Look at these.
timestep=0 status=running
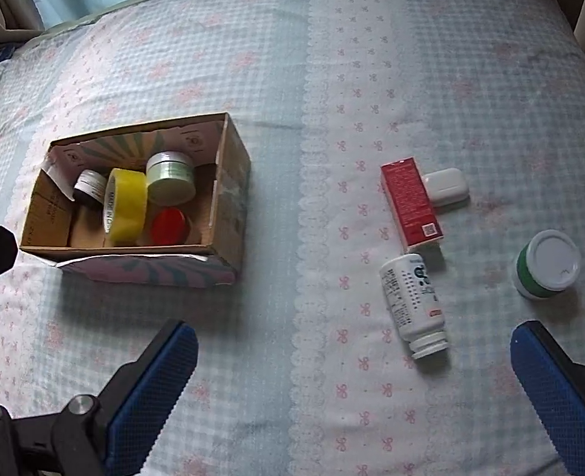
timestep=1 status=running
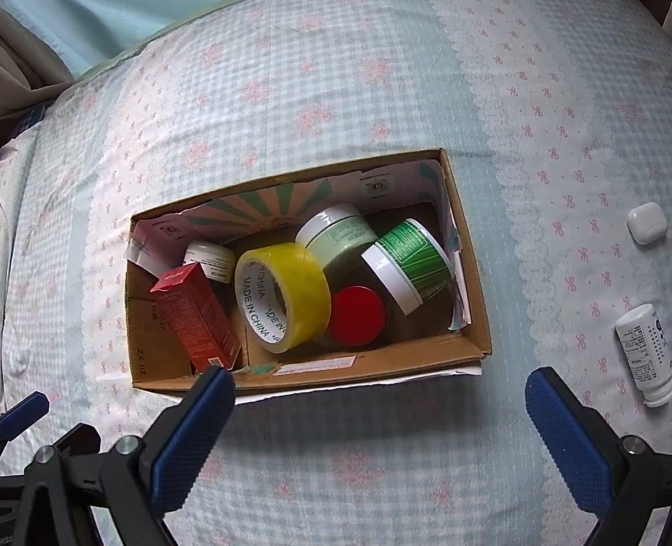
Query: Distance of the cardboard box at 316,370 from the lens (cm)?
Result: 25.9 cm
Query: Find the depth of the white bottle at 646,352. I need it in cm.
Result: 22.5 cm
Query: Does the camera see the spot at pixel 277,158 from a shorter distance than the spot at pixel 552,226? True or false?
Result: false
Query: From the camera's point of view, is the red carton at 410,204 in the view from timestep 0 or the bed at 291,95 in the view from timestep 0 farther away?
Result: the bed
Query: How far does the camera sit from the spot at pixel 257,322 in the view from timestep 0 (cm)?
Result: 42.2 cm
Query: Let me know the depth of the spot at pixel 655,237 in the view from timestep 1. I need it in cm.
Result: 26.1 cm
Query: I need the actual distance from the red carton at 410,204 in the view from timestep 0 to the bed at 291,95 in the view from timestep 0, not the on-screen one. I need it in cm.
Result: 25.6 cm
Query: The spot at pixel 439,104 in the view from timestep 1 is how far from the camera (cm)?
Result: 36.2 cm
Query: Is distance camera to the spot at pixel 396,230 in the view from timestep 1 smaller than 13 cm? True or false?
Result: false
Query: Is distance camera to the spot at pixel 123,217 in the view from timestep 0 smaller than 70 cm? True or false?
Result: true
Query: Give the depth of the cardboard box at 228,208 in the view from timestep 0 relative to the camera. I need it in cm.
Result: 40.7 cm
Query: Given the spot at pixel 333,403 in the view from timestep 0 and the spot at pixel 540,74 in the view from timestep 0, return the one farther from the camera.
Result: the spot at pixel 540,74 in the view from timestep 0
